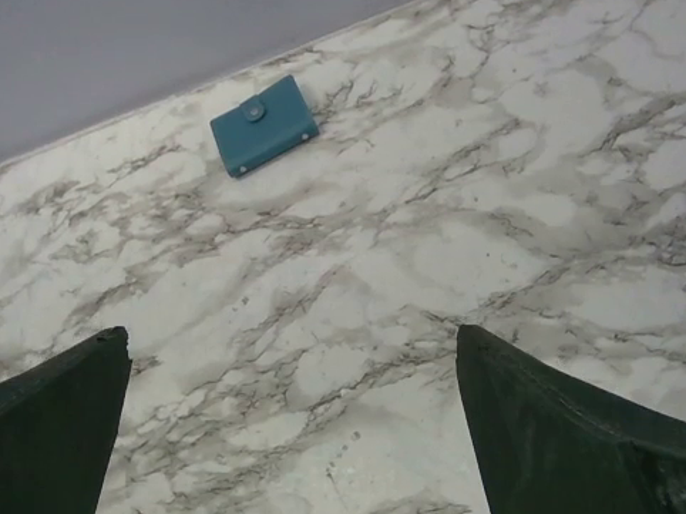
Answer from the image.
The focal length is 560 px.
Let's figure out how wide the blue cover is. roughly 0.103 metres
